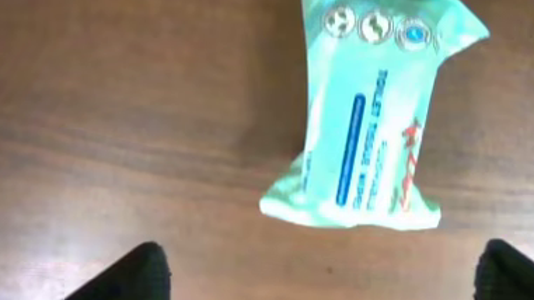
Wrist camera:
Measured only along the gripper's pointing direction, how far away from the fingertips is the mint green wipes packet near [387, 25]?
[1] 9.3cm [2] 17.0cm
[1]
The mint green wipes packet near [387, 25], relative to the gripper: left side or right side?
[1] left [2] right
[2]
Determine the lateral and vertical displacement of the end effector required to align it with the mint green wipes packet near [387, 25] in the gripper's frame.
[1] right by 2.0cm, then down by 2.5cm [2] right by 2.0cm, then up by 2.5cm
[2]
